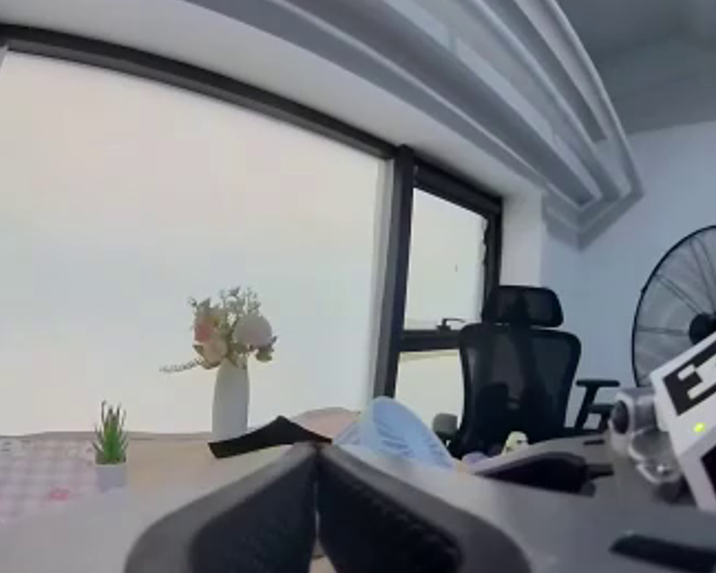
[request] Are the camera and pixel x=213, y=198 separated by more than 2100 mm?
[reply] no
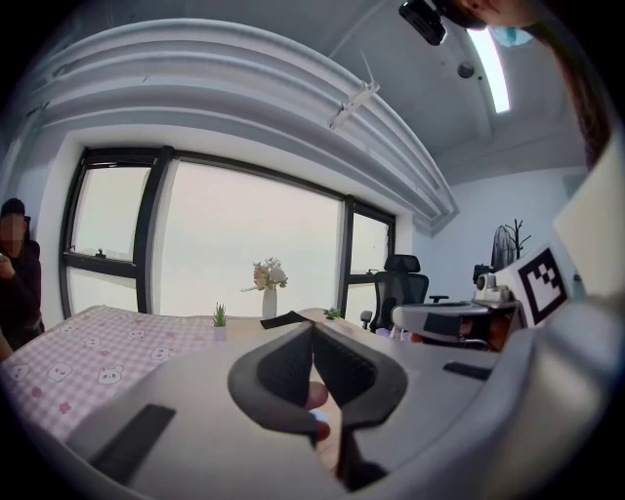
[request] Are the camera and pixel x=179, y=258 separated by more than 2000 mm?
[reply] no
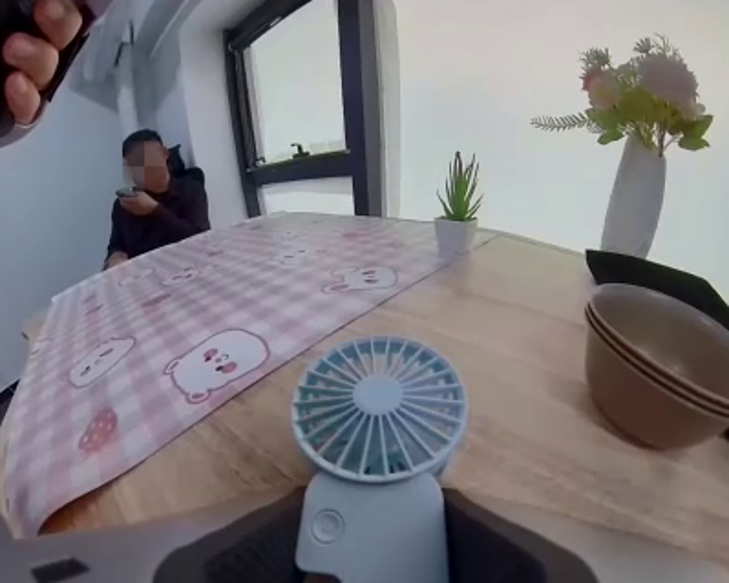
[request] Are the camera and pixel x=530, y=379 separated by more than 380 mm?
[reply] no
